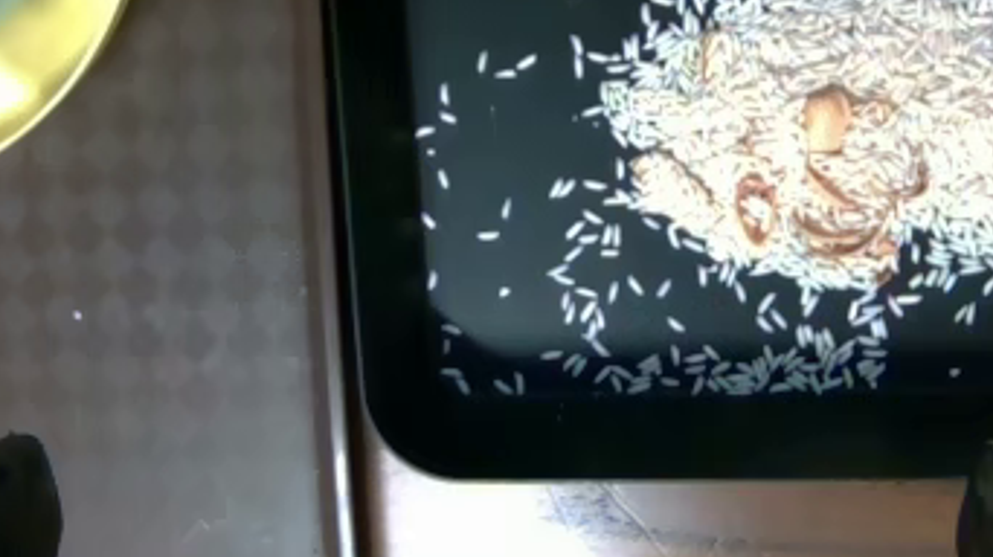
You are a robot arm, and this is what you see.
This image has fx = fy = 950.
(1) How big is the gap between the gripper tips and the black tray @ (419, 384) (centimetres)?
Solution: approx 18.9 cm
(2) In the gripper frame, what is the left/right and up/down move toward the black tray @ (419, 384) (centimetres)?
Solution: 2.4 cm to the left, then 10.1 cm down
